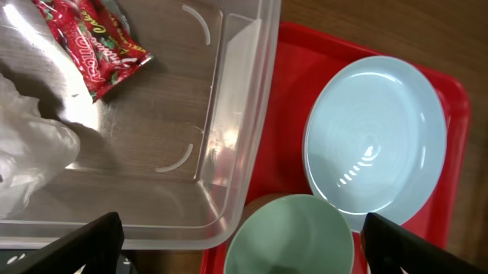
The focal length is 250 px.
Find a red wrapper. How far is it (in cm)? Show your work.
Location: (88, 31)
Edges: (64, 49), (115, 17)
Size in pixels = sqrt((115 - 64)^2 + (49 - 17)^2) = 60 px
Real size: about 4.1 cm
Depth = focal length * real size / size in pixels = 250 * 4.1 / 60 = 17.1 cm
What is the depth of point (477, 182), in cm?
34.3
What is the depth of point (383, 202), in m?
0.285
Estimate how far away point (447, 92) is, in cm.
30.3
